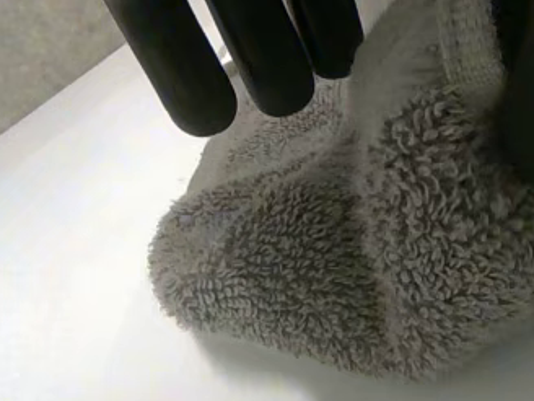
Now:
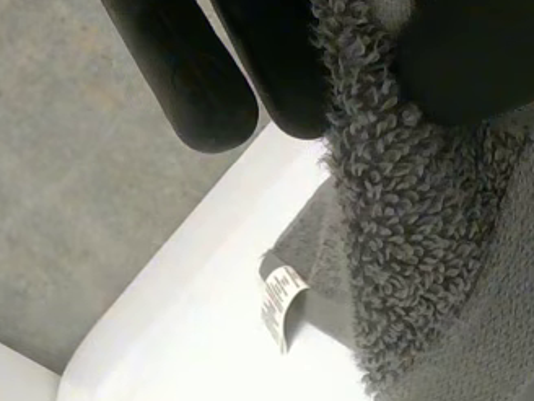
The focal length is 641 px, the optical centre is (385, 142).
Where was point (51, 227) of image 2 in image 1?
out of view
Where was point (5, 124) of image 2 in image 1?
out of view
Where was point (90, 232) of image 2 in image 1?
out of view
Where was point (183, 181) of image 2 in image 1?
[44, 62]
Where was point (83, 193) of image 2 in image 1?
out of view
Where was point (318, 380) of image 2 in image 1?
[52, 330]
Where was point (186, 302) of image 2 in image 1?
out of view
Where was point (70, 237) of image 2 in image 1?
out of view
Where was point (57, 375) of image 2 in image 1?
out of view
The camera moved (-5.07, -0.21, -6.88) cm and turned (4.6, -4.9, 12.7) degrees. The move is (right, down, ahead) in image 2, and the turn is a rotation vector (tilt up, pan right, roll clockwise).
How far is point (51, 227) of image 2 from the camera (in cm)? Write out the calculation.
Same point in image 1: out of view, so can't triangulate
Estimated depth ≈ 64.3 cm
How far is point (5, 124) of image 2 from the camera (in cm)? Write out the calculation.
Same point in image 1: out of view, so can't triangulate
Estimated depth ≈ 61.1 cm
